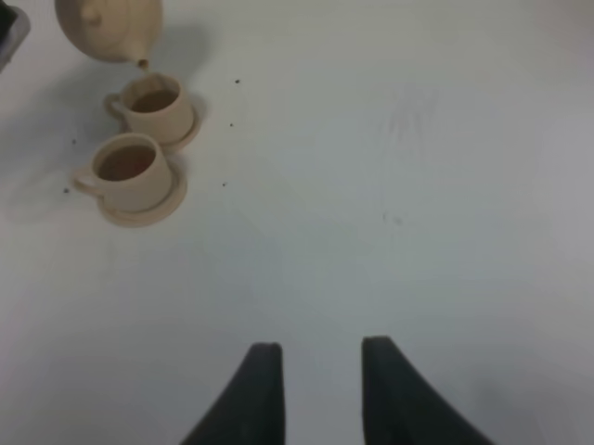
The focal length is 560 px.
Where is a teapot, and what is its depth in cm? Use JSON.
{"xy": [108, 28], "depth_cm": 41.7}
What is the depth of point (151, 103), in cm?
49.4
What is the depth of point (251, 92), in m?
0.530
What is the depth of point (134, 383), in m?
0.110
